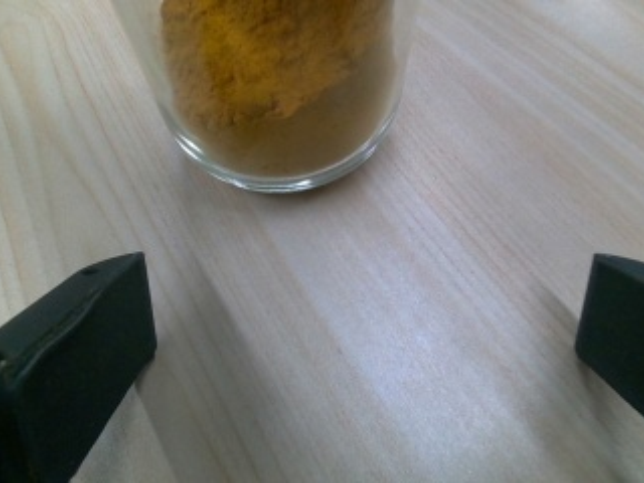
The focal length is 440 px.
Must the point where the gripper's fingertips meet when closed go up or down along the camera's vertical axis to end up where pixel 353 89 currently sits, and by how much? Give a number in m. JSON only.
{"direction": "up", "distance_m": 0.048}

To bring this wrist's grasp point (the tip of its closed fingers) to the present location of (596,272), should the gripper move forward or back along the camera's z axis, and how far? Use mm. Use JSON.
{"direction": "back", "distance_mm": 25}

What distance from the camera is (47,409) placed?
6.2 cm

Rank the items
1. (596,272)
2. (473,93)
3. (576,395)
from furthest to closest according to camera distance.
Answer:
(473,93), (576,395), (596,272)

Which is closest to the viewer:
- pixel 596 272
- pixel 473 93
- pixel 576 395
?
pixel 596 272

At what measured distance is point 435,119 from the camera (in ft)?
0.530

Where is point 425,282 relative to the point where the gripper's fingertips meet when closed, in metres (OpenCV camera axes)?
(0.021, 0.004, 0.018)

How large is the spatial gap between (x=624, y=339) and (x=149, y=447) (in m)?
0.109

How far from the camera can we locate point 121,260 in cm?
8.6

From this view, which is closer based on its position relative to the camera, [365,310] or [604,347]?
[604,347]

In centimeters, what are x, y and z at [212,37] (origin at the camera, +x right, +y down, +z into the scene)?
(-2.3, -4.3, 9.2)

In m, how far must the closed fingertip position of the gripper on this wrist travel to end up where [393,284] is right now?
0.022

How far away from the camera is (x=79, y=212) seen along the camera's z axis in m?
0.140

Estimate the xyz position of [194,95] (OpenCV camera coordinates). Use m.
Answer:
(-0.031, -0.036, 0.108)

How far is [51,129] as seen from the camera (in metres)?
0.156

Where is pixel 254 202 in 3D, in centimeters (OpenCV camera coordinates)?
(-2.2, -1.3, 14.3)

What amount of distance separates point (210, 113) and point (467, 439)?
0.106 metres

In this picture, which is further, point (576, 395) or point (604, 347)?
point (576, 395)

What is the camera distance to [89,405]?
72 mm

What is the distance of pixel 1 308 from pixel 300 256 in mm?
87

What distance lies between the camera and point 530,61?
0.580 ft

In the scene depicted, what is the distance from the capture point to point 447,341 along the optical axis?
122 millimetres

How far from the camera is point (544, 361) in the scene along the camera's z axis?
4.72 inches

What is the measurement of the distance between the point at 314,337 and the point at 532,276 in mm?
69

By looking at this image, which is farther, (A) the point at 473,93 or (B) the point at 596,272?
(A) the point at 473,93

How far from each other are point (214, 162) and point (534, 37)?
0.148 metres
